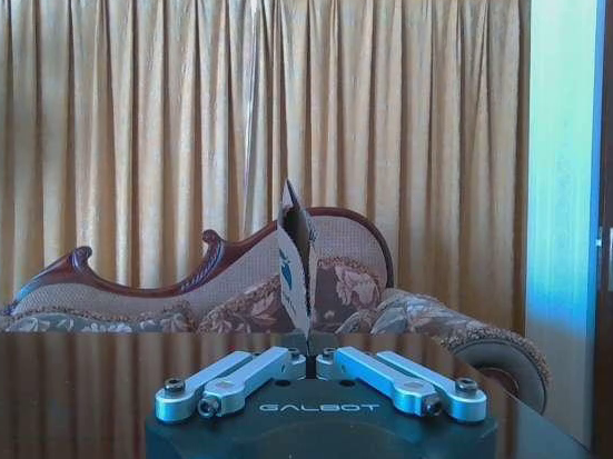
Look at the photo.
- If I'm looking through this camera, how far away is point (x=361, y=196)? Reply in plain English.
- The camera sees point (x=361, y=196) at a depth of 2.50 m.
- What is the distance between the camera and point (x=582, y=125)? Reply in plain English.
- The range from the camera to point (x=582, y=125) is 1.80 m.
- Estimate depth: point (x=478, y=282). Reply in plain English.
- From where the picture was taken, point (x=478, y=282) is about 2.58 m away.
